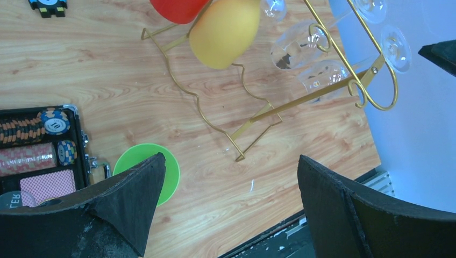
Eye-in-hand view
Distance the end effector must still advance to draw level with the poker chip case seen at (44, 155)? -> 0.106 meters
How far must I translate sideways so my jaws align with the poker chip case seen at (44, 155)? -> 0.279 meters left
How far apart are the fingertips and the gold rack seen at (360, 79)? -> 0.217 meters
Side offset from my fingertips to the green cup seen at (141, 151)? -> 0.118 meters left
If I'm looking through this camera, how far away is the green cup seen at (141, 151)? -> 0.306 meters
